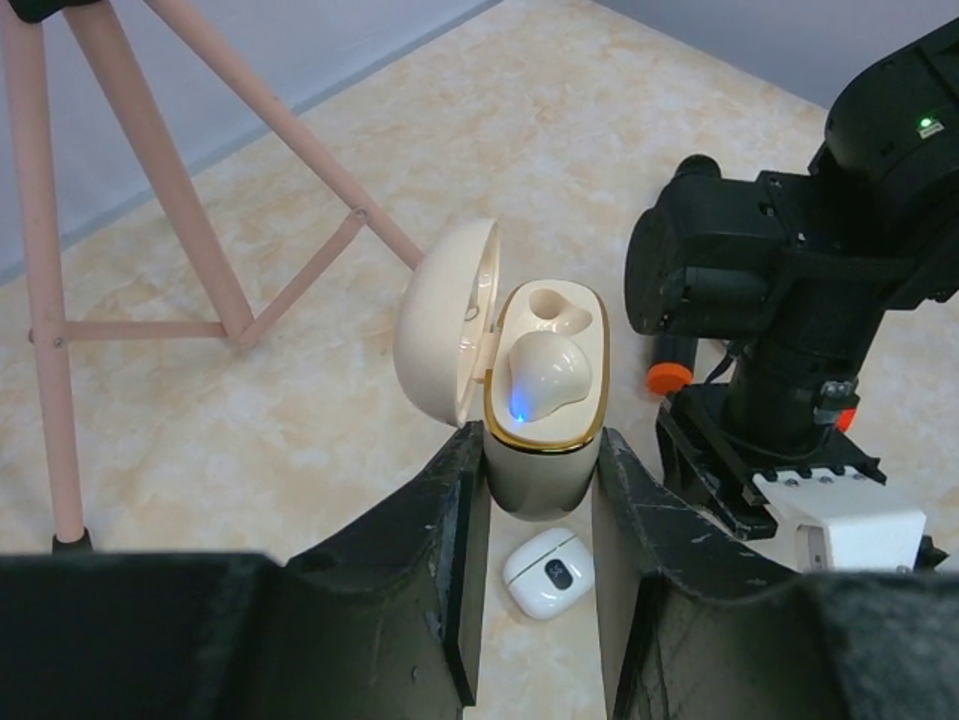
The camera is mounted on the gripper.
Could you tell me whether the lid seen at (450, 296) would fit into a gap 0.042 m wide? Answer yes or no.
Yes
Guess how far the charging case seen at (454, 345) is from the lens.
~0.11 m
How far off is the lid seen at (450, 296) from whoever took this picture?
~0.11 m
What depth would a depth sensor at the camera report for the seated earbud seen at (552, 374)?
~0.11 m
